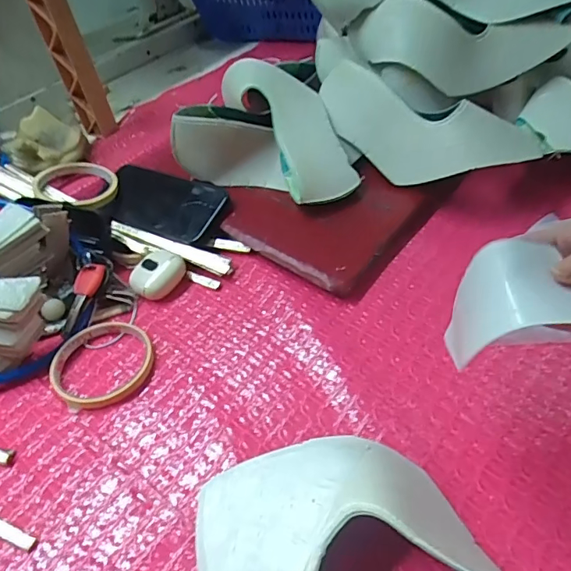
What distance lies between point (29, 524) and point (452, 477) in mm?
295

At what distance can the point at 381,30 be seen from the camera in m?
0.504

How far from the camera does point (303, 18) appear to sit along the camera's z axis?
791 mm

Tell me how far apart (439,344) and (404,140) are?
9.54 inches

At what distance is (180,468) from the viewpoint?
13.87 inches

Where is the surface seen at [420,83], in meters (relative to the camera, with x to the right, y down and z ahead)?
(0.146, -0.220, 0.519)

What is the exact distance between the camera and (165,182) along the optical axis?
556 mm

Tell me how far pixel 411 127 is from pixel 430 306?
0.207 meters

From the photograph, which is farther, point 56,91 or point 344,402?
point 56,91

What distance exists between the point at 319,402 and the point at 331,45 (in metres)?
0.466

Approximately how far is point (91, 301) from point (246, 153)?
23.6 cm

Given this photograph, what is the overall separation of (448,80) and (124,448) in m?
0.480

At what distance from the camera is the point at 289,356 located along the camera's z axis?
0.410 meters

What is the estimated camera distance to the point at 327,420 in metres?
0.365

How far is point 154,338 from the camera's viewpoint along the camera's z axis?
0.439 m

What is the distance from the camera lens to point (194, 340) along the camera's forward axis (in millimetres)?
435

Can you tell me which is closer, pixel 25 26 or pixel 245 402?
pixel 245 402

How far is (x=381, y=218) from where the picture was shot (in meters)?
0.520

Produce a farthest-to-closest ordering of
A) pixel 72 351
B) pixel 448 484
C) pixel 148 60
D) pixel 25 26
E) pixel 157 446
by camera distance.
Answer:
pixel 148 60 → pixel 25 26 → pixel 72 351 → pixel 157 446 → pixel 448 484

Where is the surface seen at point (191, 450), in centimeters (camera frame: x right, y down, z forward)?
(-7.1, 12.5, 36.2)

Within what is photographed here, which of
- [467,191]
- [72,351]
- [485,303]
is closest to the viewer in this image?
[485,303]

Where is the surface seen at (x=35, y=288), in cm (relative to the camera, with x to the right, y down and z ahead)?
(-21.7, 0.2, 41.3)

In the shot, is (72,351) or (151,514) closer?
(151,514)
